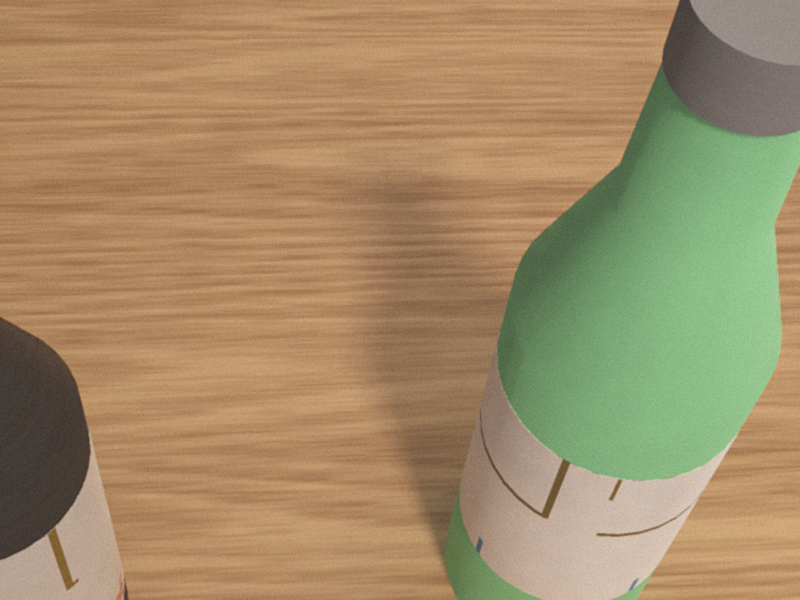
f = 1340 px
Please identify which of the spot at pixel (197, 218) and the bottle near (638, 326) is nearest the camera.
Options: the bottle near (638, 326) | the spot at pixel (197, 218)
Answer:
the bottle near (638, 326)
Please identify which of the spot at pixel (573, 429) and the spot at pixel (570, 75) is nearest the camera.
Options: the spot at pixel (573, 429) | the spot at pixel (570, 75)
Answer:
the spot at pixel (573, 429)
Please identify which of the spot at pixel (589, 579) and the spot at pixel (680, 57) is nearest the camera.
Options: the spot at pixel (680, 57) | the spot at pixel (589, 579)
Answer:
the spot at pixel (680, 57)
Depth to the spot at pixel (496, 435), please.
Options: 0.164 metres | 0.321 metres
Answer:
0.321 metres
